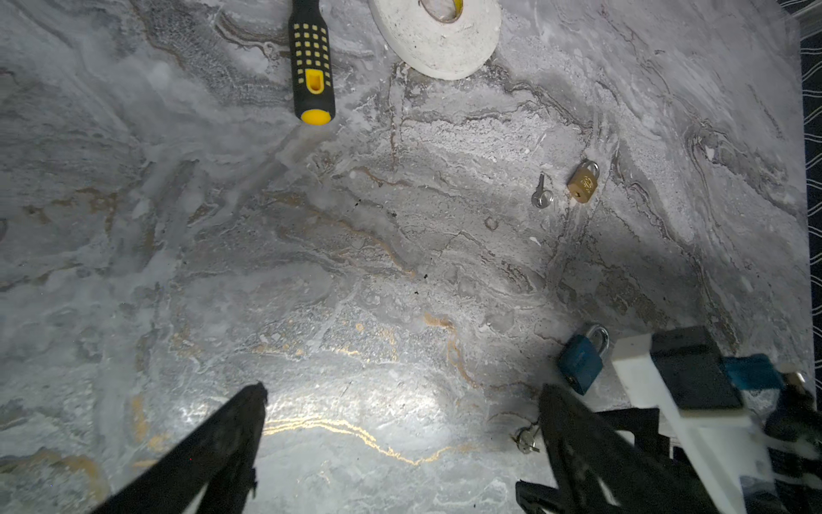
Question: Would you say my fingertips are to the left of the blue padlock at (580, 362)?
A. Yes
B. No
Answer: A

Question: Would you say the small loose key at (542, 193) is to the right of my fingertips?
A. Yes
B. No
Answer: A

